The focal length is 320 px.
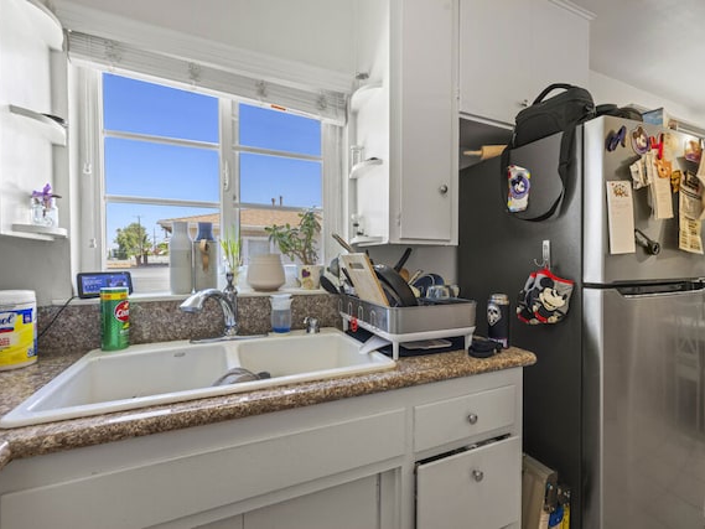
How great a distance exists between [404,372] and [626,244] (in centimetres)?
86

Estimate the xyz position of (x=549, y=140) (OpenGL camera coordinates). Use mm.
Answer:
(721, 453, -1136)

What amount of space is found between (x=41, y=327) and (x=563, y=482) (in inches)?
72.4

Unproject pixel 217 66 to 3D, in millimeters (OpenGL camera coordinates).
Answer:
(-521, 773, -1285)

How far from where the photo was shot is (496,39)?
136 centimetres

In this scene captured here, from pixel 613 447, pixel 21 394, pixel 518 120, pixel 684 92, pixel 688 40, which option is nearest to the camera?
pixel 21 394

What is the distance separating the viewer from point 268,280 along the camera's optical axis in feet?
4.49

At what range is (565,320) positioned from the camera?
112cm

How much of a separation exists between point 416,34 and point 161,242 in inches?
51.3

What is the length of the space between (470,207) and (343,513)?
1322 millimetres

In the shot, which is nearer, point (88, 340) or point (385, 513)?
point (385, 513)

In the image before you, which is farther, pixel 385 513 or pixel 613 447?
pixel 613 447

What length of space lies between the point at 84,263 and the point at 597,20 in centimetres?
268

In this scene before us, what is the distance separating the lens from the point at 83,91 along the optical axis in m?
1.21

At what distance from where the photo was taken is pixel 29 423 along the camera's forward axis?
2.05ft

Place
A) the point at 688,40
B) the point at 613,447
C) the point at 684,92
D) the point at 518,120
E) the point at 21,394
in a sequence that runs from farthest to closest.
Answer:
the point at 684,92 → the point at 688,40 → the point at 518,120 → the point at 613,447 → the point at 21,394

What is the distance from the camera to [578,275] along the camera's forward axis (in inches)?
42.0

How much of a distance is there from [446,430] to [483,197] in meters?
1.03

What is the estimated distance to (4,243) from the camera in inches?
42.0

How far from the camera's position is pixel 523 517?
44.9 inches

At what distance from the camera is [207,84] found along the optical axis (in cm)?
130

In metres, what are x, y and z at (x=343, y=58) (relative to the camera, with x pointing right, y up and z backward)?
(-0.04, 0.96, -1.51)

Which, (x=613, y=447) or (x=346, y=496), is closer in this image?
(x=346, y=496)
